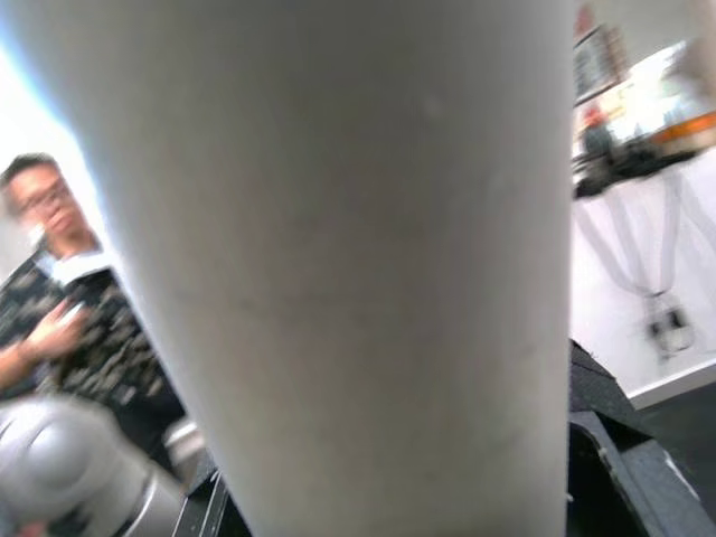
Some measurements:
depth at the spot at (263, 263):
5.0 cm
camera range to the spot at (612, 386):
7.3 cm
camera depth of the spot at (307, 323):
5.2 cm
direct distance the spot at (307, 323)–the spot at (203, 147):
2.2 cm
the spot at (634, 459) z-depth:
6.4 cm
